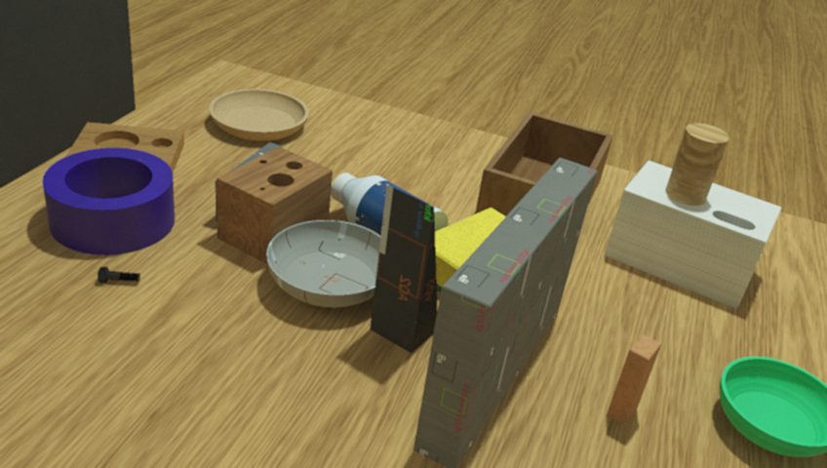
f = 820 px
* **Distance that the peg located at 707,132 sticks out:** 2.6 inches
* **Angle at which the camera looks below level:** 33 deg
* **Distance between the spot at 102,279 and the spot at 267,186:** 6.3 inches
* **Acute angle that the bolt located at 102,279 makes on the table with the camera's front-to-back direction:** 83 deg
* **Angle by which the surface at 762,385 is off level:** 45 deg
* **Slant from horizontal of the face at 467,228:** 0 deg
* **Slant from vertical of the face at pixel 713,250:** 0 deg
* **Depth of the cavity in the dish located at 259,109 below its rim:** 0.7 inches
